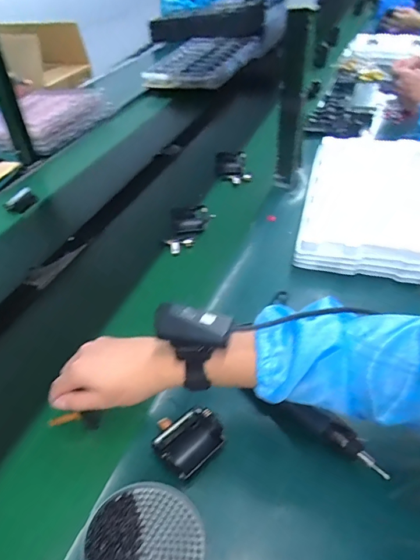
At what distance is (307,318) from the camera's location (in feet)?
1.218

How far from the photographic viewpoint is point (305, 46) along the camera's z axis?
0.793 metres

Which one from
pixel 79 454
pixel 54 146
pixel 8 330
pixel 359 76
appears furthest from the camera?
pixel 359 76

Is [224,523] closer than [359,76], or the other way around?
[224,523]

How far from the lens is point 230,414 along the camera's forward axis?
0.464m

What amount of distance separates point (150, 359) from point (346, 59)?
154.2 cm

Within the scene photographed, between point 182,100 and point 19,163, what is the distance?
2.242 ft

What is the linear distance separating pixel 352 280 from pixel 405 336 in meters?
0.347

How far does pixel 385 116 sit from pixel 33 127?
954 millimetres

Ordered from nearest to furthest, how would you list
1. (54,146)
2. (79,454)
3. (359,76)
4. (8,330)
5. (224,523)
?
(224,523) → (79,454) → (8,330) → (54,146) → (359,76)

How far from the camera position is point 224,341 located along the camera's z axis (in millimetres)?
355

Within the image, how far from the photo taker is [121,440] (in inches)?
17.99

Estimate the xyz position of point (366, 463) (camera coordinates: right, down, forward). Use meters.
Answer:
(0.164, 0.193, 0.416)

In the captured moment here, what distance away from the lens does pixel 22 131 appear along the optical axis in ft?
3.486

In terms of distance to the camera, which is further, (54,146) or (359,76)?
(359,76)

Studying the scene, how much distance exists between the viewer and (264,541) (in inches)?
14.67

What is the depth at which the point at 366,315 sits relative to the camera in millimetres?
386

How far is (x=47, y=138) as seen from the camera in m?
1.150

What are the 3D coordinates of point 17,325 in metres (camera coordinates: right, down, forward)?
(-0.382, 0.090, 0.763)

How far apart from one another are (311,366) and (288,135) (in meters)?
0.604

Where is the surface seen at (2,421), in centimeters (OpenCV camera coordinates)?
(-39.1, 26.5, 69.7)

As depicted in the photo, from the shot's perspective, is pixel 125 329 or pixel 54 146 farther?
pixel 54 146

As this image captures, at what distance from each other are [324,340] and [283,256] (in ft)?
1.283
